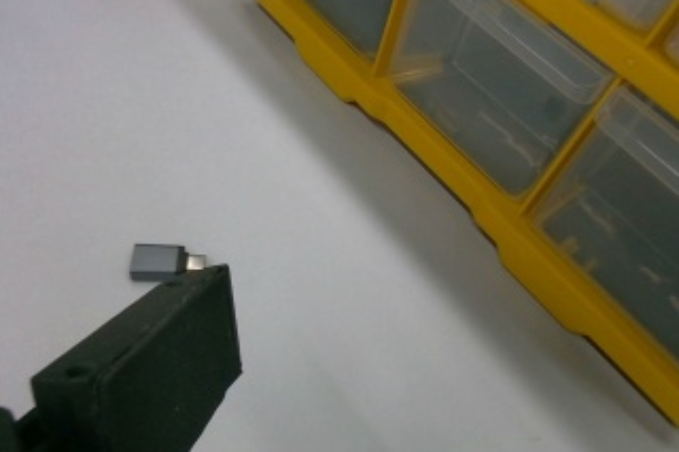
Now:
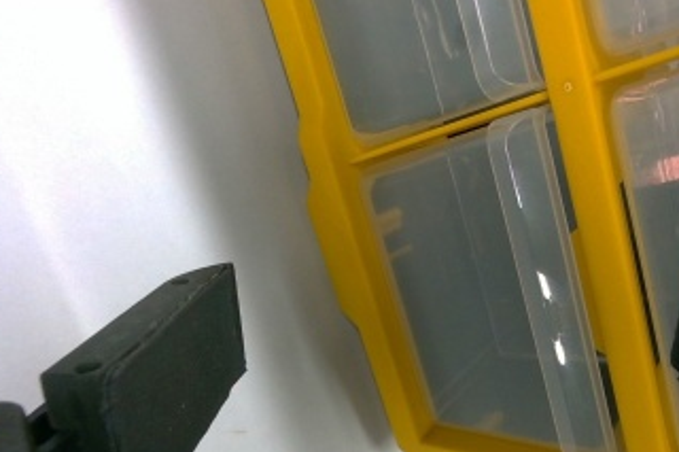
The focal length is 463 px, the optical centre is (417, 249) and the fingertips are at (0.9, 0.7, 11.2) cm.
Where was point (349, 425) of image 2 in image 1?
[628, 426]
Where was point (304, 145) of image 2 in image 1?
[483, 223]
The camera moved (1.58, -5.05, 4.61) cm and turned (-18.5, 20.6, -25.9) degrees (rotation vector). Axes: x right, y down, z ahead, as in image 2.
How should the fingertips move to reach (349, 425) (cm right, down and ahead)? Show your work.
In image 1: (628, 426)
Lens distortion: small
With the camera's turn undone = (628, 426) rotated by (18.5, -20.6, 25.9) degrees = (392, 294)
Disparity in y = 294 - 425 = -131 px
Pixels from centre = 294 - 249 = 45 px
Depth = (focal length * move down - pixels from centre * move ahead) / disparity = (463 * (-5.05) - 45 * 4.61) / (-131) = (-2338.15 - 207.45) / (-131) = -2545.6 / (-131) = 19.4 cm
Right of the camera = (x - centre x) * depth / focal length = (349 - 417) * 19.4 / 463 = -2.8 cm
Down from the camera = (y - centre y) * depth / focal length = (425 - 249) * 19.4 / 463 = 7.4 cm
From the fingertips = (right, down, depth) - fingertips = (-2.8, 7.4, 19.4) - (0.9, 0.7, 11.2) = (-3.7, 6.7, 8.2) cm
Between the fingers? no
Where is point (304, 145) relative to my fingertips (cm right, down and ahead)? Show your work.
In image 1: (483, 223)
Lens distortion: small
With the camera's turn undone = (483, 223) rotated by (18.5, -20.6, 25.9) degrees = (359, 63)
Disparity in y = 63 - 145 = -82 px
Pixels from centre = 63 - 249 = -186 px
Depth = (focal length * move down - pixels from centre * move ahead) / disparity = (463 * (-5.05) - (-186) * 4.61) / (-82) = (-2338.15 - (-857.46)) / (-82) = -1480.69 / (-82) = 18.1 cm
Right of the camera = (x - centre x) * depth / focal length = (304 - 417) * 18.1 / 463 = -4.4 cm
Down from the camera = (y - centre y) * depth / focal length = (145 - 249) * 18.1 / 463 = -4.1 cm
From the fingertips = (right, down, depth) - fingertips = (-4.4, -4.1, 18.1) - (0.9, 0.7, 11.2) = (-5.3, -4.8, 6.9) cm
Between the fingers? no
